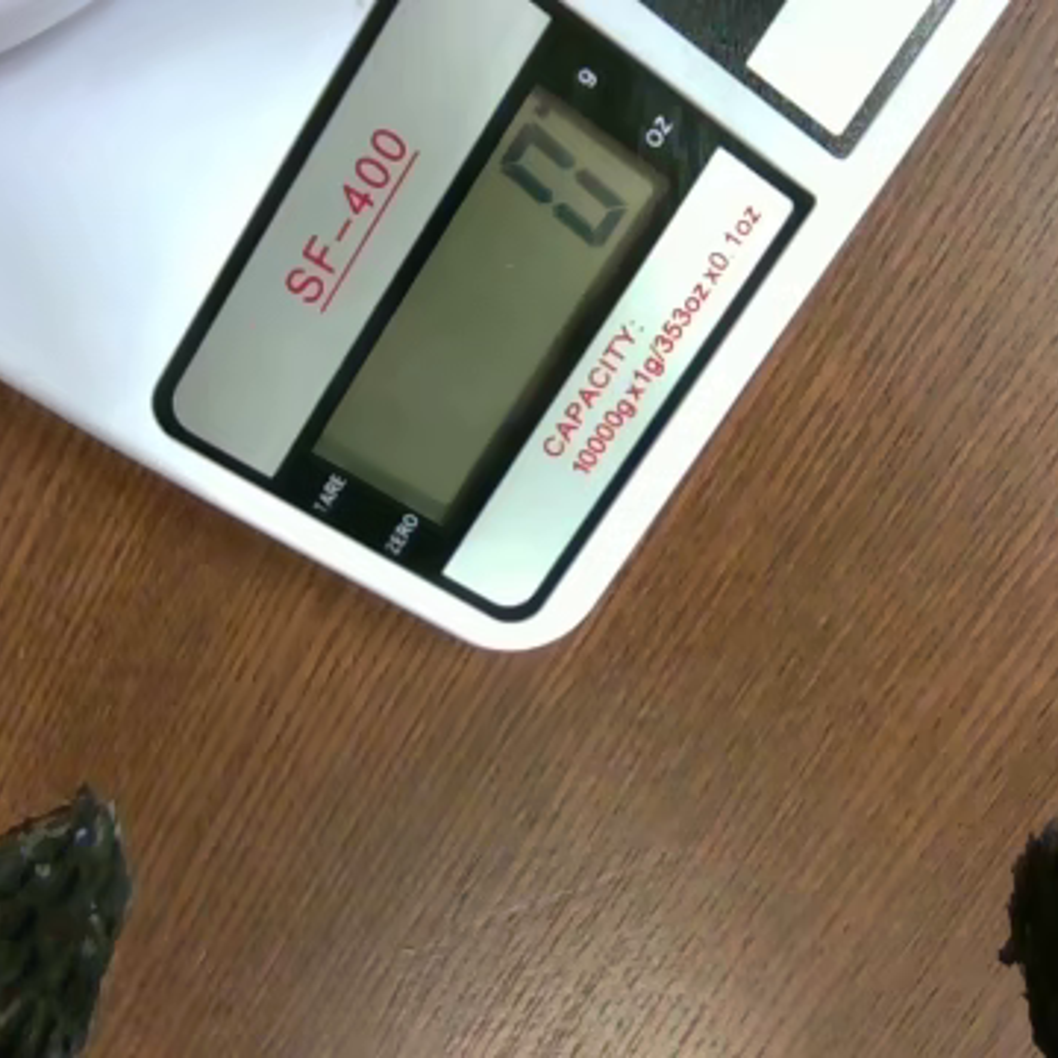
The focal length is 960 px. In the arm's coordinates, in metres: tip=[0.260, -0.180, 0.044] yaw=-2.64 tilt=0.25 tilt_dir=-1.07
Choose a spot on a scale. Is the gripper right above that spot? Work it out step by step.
Scale: at (386, 251)
Going straight down, the gripper lands at: (582, 676)
Offset right in the picture ≈ -0.024 m
Offset up in the picture ≈ 0.062 m
Picture right, in the arm's axes = (cos(yaw), sin(yaw)) = (cos(-2.64), sin(-2.64)) = (-0.877, -0.481)
Picture up, in the arm's axes = (-sin(yaw), cos(yaw)) = (0.481, -0.877)
Move = offset right × picture right + offset up × picture up = -0.024 × (-0.877, -0.481) + 0.062 × (0.481, -0.877) = (0.051, -0.043) m
Target = tip + move = (0.260, -0.180) + (0.051, -0.043) = (0.311, -0.223) m
Length of the move = √(0.051² + (-0.043)²) = 0.067 m
Lined up (within 0.02 m)? 0.067 ≥ 0.02, so no
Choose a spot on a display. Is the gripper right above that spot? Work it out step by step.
Display: at (548, 221)
Going straight down, the gripper lands at: (582, 676)
Offset right in the picture ≈ -0.005 m
Offset up in the picture ≈ 0.066 m
Picture right, in the arm's axes = (cos(yaw), sin(yaw)) = (cos(-2.64), sin(-2.64)) = (-0.877, -0.481)
Picture up, in the arm's axes = (-sin(yaw), cos(yaw)) = (0.481, -0.877)
Move = offset right × picture right + offset up × picture up = -0.005 × (-0.877, -0.481) + 0.066 × (0.481, -0.877) = (0.036, -0.055) m
Target = tip + move = (0.260, -0.180) + (0.036, -0.055) = (0.296, -0.235) m
Length of the move = √(0.036² + (-0.055)²) = 0.066 m
Lined up (within 0.02 m)? 0.066 ≥ 0.02, so no
